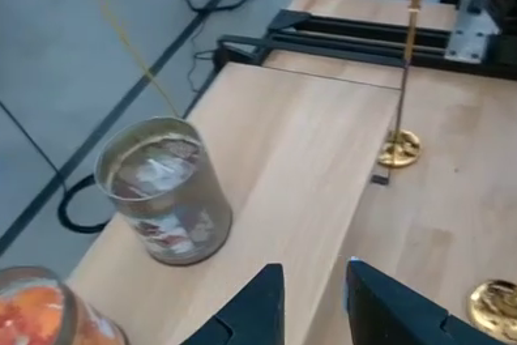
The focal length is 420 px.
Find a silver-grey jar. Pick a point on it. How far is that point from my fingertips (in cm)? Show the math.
Where the fingertips would meet: at (310, 276), depth: about 11.0 cm
Silver-grey jar: at (163, 192), depth: about 26.6 cm
Forward = object depth - fingertip depth = 26.6 - 11.0 = 15.6 cm
Right of the fingertips: about -7.8 cm
Down from the fingertips: about -2.5 cm
Straight-line distance = sqrt(forward^2 + right^2 + down^2) = sqrt(15.6^2 + (-7.8)^2 + (-2.5)^2) = 17.6 cm
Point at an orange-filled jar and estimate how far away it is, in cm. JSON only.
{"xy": [26, 329], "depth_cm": 24.4}
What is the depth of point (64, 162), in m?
1.836
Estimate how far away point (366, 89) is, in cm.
42.9
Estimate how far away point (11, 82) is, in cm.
224.9
